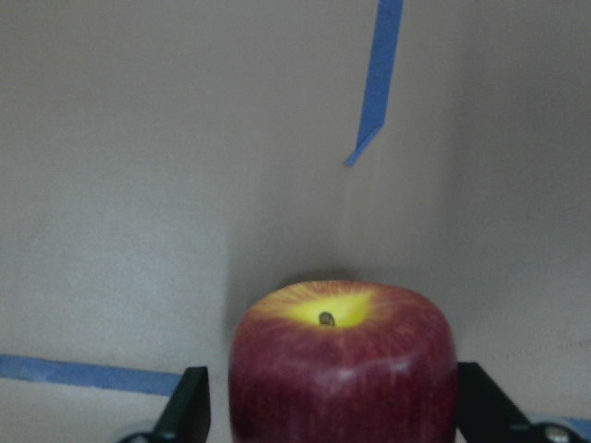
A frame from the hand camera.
distance camera the point at (305,288)
Measure in centimetres.
15.5 cm.
Which one's nearer, the point at (335,322) or the point at (293,137)?
The point at (335,322).
Check whether the distance from the camera to the point at (346,348) is below 9 cm.
No.
The point at (480,376) or the point at (109,364), farther from camera?
The point at (109,364).
How far is it from the point at (109,364) over to the point at (346,348) (centimetres)?
11.0 cm.
